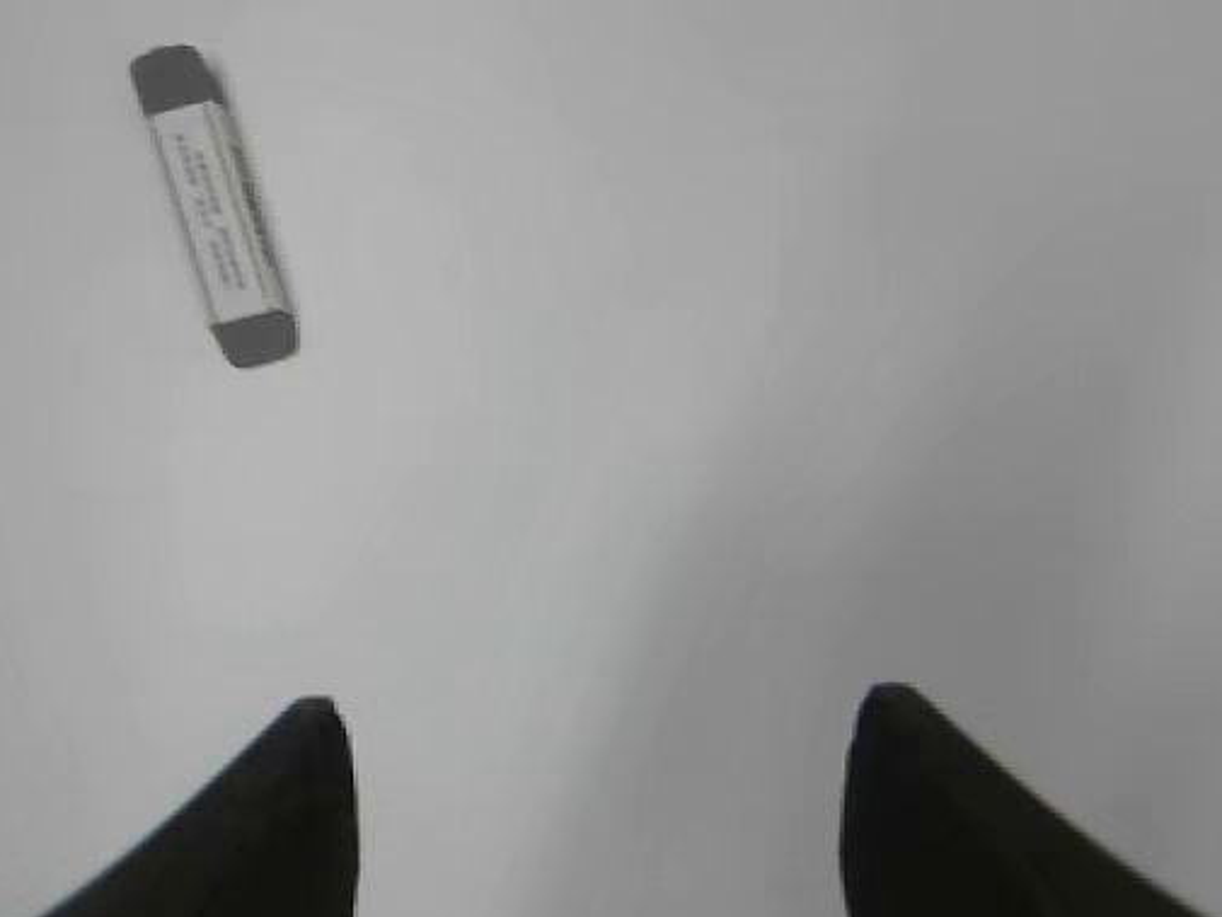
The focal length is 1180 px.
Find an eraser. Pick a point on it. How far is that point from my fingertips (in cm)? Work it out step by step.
Where the fingertips would meet: pixel (602, 785), depth ~ 12.1 cm
Eraser: pixel (252, 320), depth ~ 25.1 cm
Ahead = object depth - fingertip depth = 25.1 - 12.1 = 13.0 cm
Right of the fingertips ~ -7.5 cm
Down from the fingertips ~ -7.1 cm
Distance = sqrt(ahead**2 + right**2 + down**2) = sqrt(13.0**2 + (-7.5)**2 + (-7.1)**2) = 16.6 cm
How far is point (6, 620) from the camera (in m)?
0.263
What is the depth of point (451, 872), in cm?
26.9
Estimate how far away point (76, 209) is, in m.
0.257
